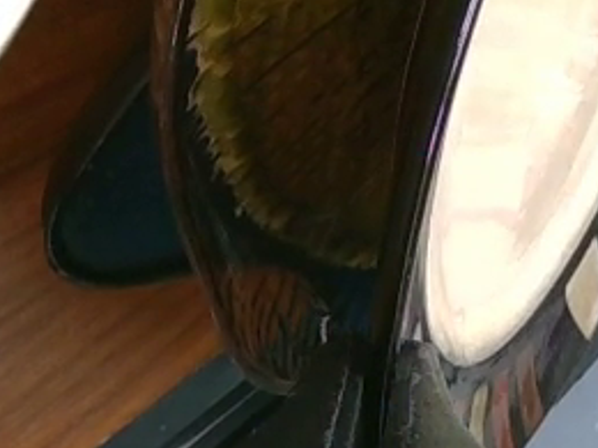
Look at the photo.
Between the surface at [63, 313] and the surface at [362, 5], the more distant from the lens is the surface at [63, 313].
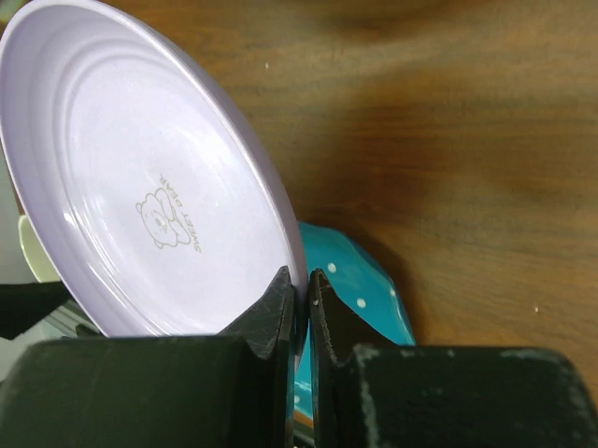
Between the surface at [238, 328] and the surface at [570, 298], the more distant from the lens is the surface at [570, 298].
